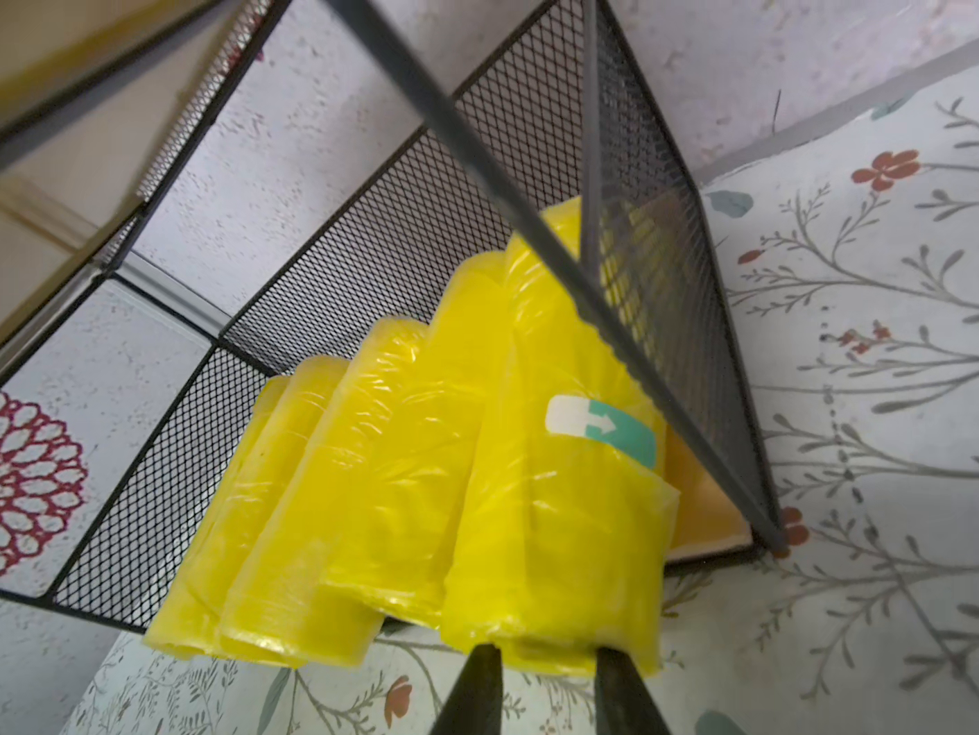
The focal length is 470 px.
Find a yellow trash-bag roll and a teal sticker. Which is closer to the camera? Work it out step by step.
Yellow trash-bag roll: at (401, 513), depth ~ 14.3 cm
Teal sticker: at (577, 418), depth ~ 10.3 cm
Comparison: 10.3 < 14.3
Answer: teal sticker
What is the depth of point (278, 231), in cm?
41.9
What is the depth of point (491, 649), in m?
0.090
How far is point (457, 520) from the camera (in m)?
0.137
